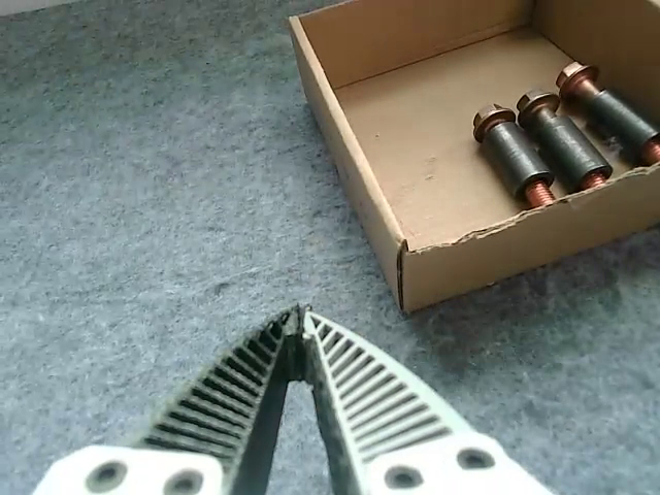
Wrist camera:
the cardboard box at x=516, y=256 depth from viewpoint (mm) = 177
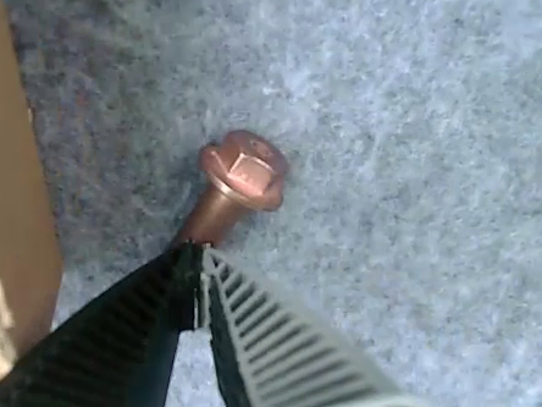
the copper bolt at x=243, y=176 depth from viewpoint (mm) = 112
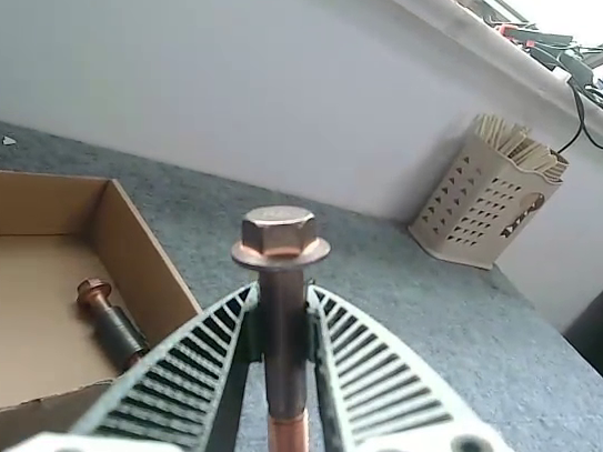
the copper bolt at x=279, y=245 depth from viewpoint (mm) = 107
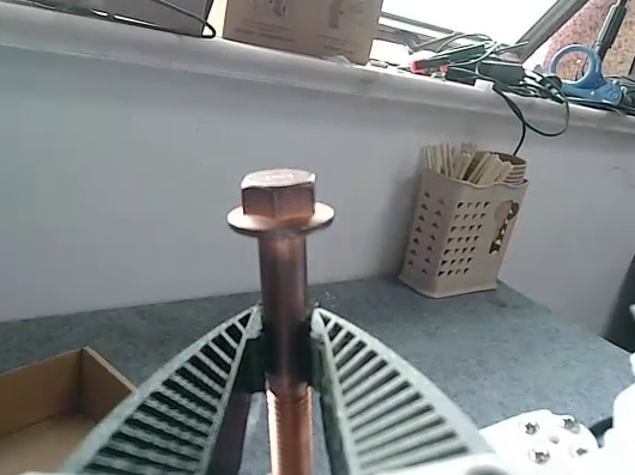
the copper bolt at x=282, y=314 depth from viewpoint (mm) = 119
